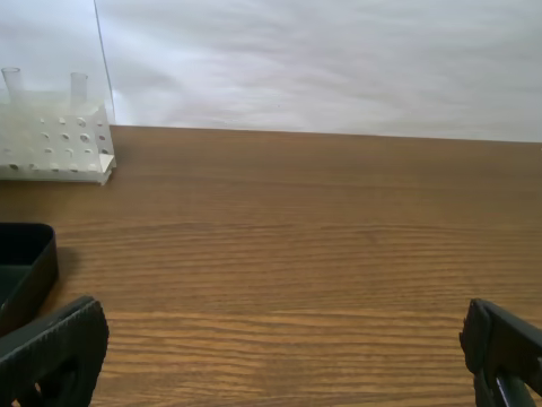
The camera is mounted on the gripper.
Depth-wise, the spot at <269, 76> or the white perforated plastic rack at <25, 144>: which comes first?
The white perforated plastic rack at <25, 144> is closest.
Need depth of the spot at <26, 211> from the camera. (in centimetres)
The depth is 39.9 centimeters.
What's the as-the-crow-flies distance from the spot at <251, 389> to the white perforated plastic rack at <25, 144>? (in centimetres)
Best guess: 36.9 centimeters.
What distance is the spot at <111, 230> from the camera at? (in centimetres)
It's about 38.2 centimeters away.
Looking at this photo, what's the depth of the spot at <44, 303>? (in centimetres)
The spot at <44, 303> sits about 30.0 centimeters away.
